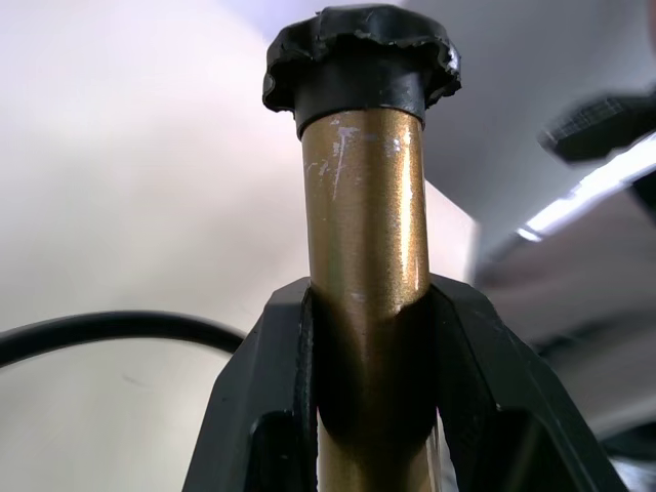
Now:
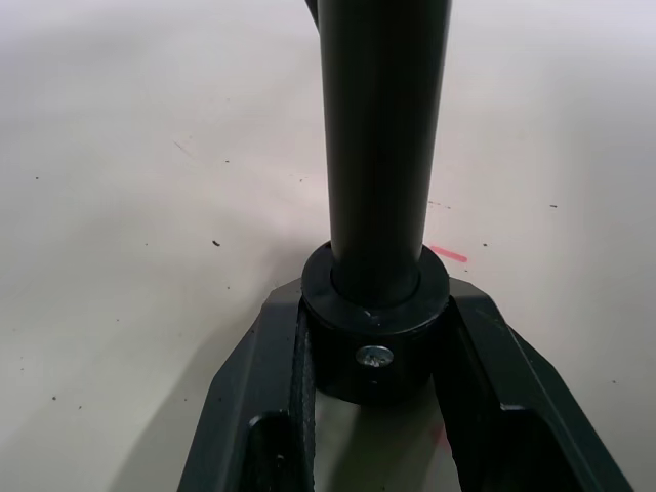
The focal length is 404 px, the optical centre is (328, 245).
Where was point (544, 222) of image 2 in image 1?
hidden
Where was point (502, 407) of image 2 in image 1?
on the gripper
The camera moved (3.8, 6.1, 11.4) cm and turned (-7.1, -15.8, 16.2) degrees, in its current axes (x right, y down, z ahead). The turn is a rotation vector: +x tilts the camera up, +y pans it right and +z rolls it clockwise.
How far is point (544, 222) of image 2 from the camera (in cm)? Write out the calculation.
In image 1: hidden, so can't triangulate
Estimated depth ≈ 13.4 cm
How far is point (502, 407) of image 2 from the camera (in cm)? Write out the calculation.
In image 1: it moves with the camera, so can't triangulate
Estimated depth ≈ 5.8 cm
